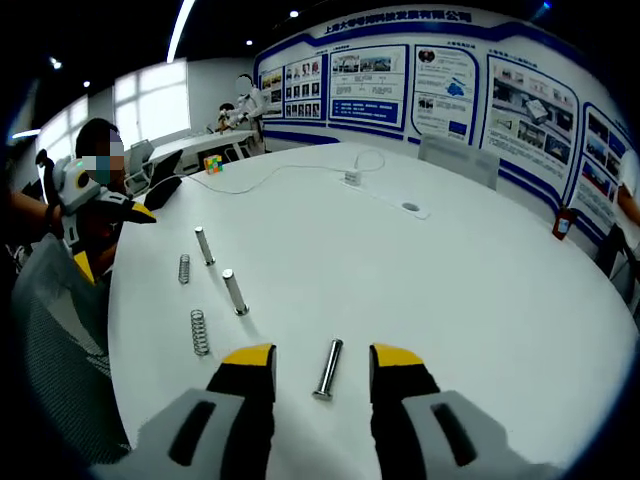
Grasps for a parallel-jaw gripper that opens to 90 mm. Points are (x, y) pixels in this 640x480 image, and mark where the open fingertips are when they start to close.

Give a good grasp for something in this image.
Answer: [[184, 329], [205, 327]]

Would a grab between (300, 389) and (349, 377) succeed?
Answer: Yes

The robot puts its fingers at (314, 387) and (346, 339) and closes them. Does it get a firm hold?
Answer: No

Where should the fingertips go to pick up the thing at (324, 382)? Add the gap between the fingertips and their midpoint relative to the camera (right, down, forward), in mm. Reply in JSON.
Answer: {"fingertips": [[312, 364], [347, 372]], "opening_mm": 32, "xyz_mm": [6, 109, 164]}

